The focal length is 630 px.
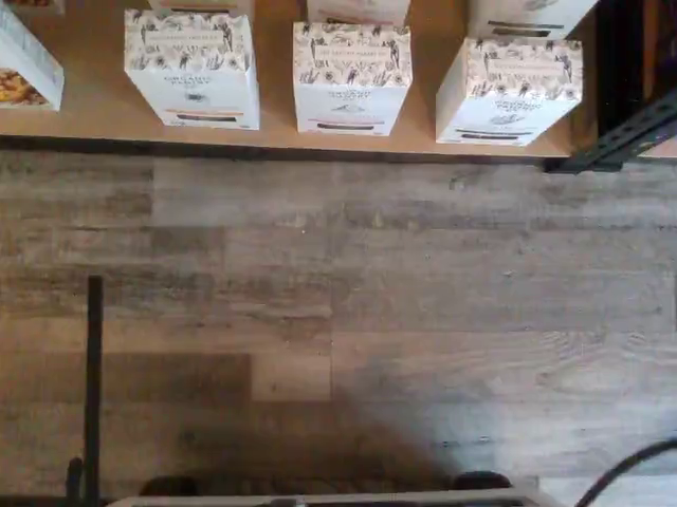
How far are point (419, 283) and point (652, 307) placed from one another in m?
0.330

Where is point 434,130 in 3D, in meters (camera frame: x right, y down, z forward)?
(0.113, -0.176, 0.834)

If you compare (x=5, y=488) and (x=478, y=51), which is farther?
(x=5, y=488)

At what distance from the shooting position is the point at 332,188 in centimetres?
89.1

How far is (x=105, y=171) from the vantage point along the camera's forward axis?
34.48 inches

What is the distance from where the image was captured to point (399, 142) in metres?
0.831

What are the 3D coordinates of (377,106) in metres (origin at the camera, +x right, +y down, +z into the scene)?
(0.033, -0.176, 0.707)

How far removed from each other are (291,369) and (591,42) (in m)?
0.600

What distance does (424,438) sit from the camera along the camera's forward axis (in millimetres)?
864

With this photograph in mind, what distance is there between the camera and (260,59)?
82.9 centimetres

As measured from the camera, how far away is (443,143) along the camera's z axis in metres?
0.828

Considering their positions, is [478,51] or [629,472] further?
[629,472]

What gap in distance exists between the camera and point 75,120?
808mm

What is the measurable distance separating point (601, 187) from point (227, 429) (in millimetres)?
619

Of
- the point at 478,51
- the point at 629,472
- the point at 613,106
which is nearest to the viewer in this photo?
the point at 478,51

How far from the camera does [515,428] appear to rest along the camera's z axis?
87.2 centimetres

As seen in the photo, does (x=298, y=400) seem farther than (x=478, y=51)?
Yes

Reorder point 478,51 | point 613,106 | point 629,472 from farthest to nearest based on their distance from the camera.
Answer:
point 629,472, point 613,106, point 478,51

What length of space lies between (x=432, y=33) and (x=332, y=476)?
23.76 inches

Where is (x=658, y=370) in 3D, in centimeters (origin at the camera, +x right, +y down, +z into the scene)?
(43.2, 14.6, 89.4)

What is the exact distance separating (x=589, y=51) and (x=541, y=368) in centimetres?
43.4

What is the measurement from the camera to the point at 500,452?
0.868 m

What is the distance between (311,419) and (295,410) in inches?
0.98
